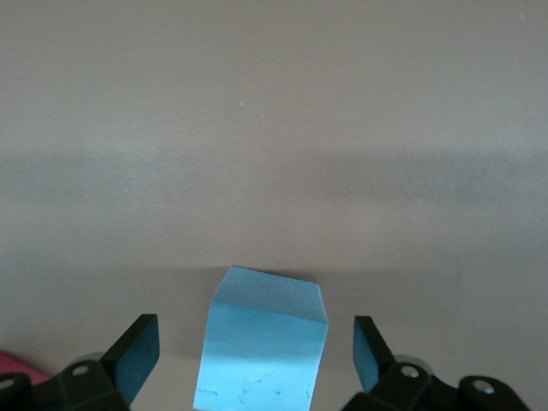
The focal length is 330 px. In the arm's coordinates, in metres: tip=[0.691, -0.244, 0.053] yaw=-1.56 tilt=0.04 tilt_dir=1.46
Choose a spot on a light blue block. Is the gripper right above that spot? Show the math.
Light blue block: pixel (267, 321)
Spot straight below the gripper: (255, 334)
Error right in the image ~ 0.006 m
Error up in the image ~ 0.008 m
Image right, in the arm's axes = (cos(yaw), sin(yaw)) = (cos(-1.56), sin(-1.56)) = (0.011, -1.000)
Image up, in the arm's axes = (-sin(yaw), cos(yaw)) = (1.000, 0.011)
Move = error right * image right + error up * image up = 0.006 * (0.011, -1.000) + 0.008 * (1.000, 0.011) = (0.008, -0.006) m
Goal = tip + move = (0.691, -0.244) + (0.008, -0.006) = (0.699, -0.250) m
Distance to move = sqrt(0.008**2 + (-0.006)**2) = 0.010 m
Lined up (within 0.02 m)? 0.010 < 0.02, so yes
